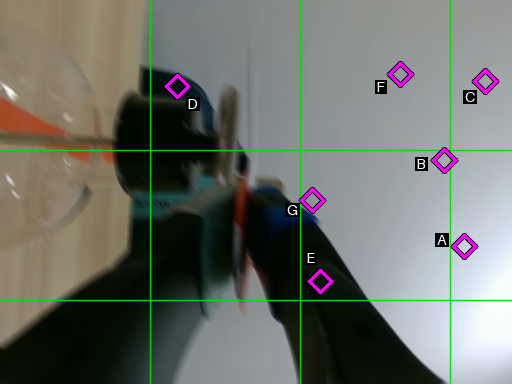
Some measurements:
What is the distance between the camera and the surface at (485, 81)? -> 967 mm
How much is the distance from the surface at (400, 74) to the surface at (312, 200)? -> 430 mm
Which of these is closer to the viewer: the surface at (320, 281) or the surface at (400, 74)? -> the surface at (320, 281)
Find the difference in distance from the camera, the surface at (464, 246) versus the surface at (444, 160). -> 177 mm
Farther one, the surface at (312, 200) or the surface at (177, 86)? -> the surface at (312, 200)
